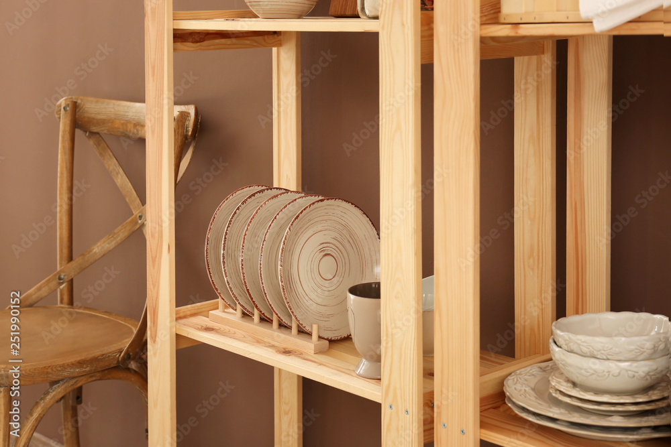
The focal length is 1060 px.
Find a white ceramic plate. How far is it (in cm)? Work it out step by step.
Pixel: (327, 263)
Edge pixels: (311, 332), (340, 200)
Apparent span = sqrt((340 - 311)^2 + (332 - 200)^2) = 135 px
Real span: about 19.4 cm
Depth = focal length * real span / apparent span = 1060 * 19.4 / 135 = 152.3 cm
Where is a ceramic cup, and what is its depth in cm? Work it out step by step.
Pixel: (366, 327)
Edge pixels: (362, 283), (370, 378)
Apparent span = sqrt((370 - 362)^2 + (378 - 283)^2) = 95 px
Real span: about 12.2 cm
Depth = focal length * real span / apparent span = 1060 * 12.2 / 95 = 136.1 cm
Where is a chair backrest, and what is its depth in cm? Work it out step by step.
Pixel: (94, 131)
Edge pixels: (72, 303), (128, 102)
Apparent span = sqrt((128 - 72)^2 + (303 - 102)^2) = 209 px
Real span: about 42.6 cm
Depth = focal length * real span / apparent span = 1060 * 42.6 / 209 = 216.1 cm
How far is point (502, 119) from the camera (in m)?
1.567
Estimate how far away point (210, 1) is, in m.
2.027
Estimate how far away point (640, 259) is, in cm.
142.1
